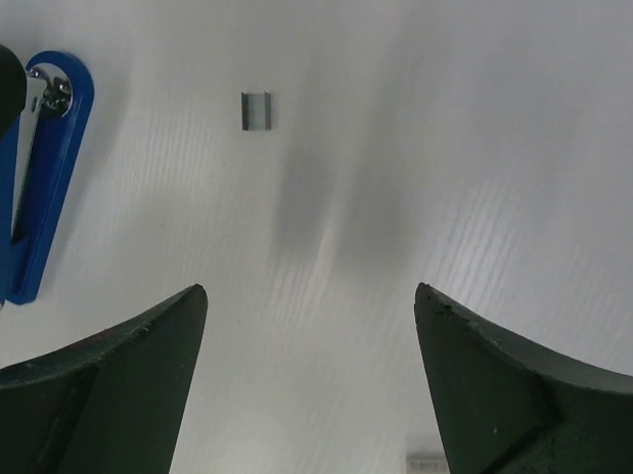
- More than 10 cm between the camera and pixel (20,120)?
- Yes
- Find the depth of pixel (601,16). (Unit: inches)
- It's roughly 6.8 in from the lens.
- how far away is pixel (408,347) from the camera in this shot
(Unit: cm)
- 22.2 cm, roughly.
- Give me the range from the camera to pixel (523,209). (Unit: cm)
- Depth: 19.7 cm.
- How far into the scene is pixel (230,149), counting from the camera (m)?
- The depth is 0.212 m.
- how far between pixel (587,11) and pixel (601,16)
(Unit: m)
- Around 0.006 m.
